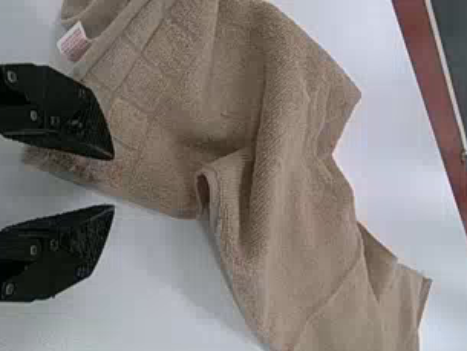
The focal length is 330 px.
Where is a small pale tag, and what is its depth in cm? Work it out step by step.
Pixel: (74, 42)
Edges: (63, 55), (84, 33)
Size in the image = sqrt((84 - 63)^2 + (55 - 33)^2) = 30 px
True size: about 1.9 cm
Distance from the camera = focal length * true size / size in the image = 330 * 1.9 / 30 = 20.9 cm
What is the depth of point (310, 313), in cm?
34.0
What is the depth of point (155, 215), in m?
0.240
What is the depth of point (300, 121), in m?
0.281
